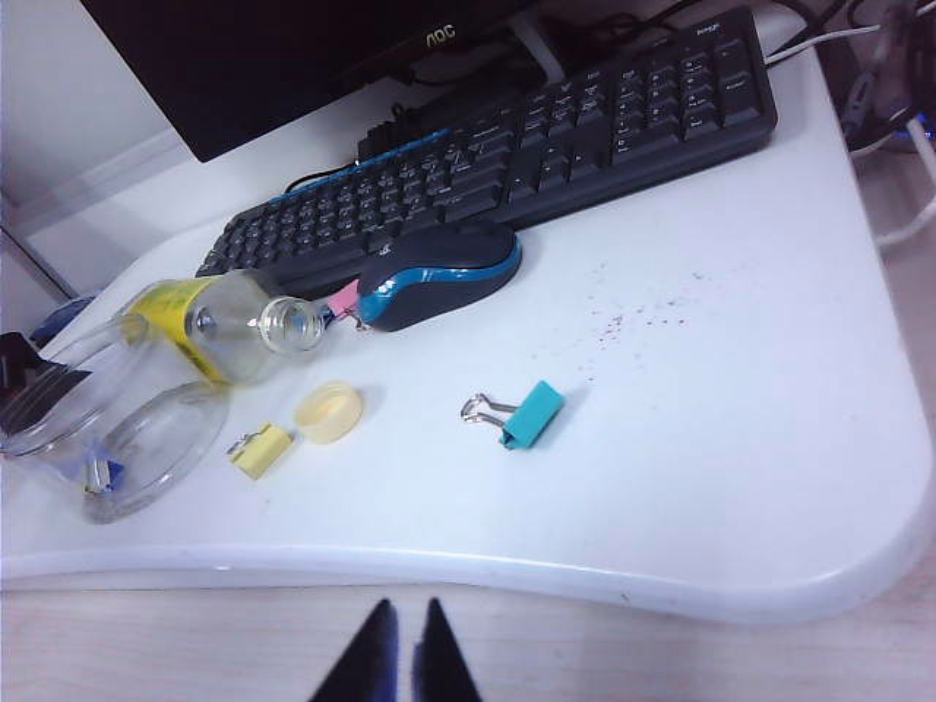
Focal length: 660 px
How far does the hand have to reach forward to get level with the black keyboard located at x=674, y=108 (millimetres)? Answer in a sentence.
In the gripper's forward direction, the gap from the tips to the black keyboard located at x=674, y=108 measures 314 millimetres.
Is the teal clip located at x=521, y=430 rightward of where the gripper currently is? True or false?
true
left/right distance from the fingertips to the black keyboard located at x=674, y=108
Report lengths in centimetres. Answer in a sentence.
To line the gripper up with the black keyboard located at x=674, y=108, it needs to move 10.9 centimetres right.
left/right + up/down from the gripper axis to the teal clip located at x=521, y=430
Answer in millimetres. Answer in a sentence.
In the gripper's frame, pointing the fingers straight at the teal clip located at x=521, y=430 calls for a shift of 23 millimetres right and 71 millimetres down.
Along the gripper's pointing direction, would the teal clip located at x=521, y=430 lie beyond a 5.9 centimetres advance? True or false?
true
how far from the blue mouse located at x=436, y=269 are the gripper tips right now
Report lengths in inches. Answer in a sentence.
The blue mouse located at x=436, y=269 lies roughly 10.2 inches from the fingertips.
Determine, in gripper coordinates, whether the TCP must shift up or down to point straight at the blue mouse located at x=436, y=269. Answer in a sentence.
In the end effector's frame, the vertical direction toward the blue mouse located at x=436, y=269 is down.
